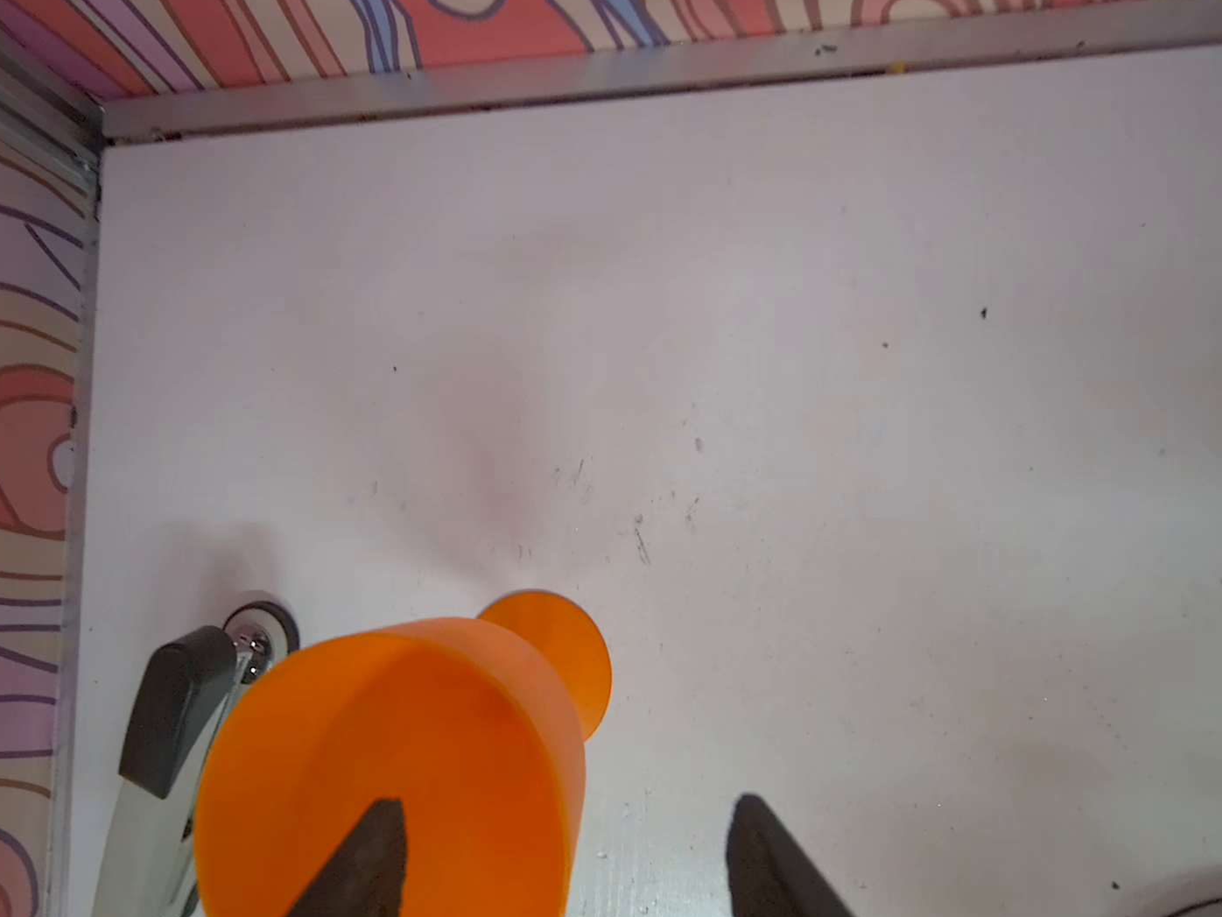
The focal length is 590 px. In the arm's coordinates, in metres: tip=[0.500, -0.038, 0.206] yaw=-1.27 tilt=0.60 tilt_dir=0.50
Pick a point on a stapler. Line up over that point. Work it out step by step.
Stapler: at (167, 761)
Spot straight below the gripper: (604, 673)
Gap right in the picture ≈ -0.185 m
Gap up in the picture ≈ -0.029 m
Picture right, in the arm's axes = (cos(yaw), sin(yaw)) = (cos(-1.27), sin(-1.27)) = (0.296, -0.955)
Picture up, in the arm's axes = (-sin(yaw), cos(yaw)) = (0.955, 0.296)
Move = gap right × picture right + gap up × picture up = -0.185 × (0.296, -0.955) + (-0.029) × (0.955, 0.296) = (-0.082, 0.168) m
New position = tip + move = (0.500, -0.038) + (-0.082, 0.168) = (0.418, 0.130) m
Distance to move = √((-0.082)² + 0.168²) = 0.187 m
Lined up before moving (within 0.02 m)? 0.187 ≥ 0.02, so no
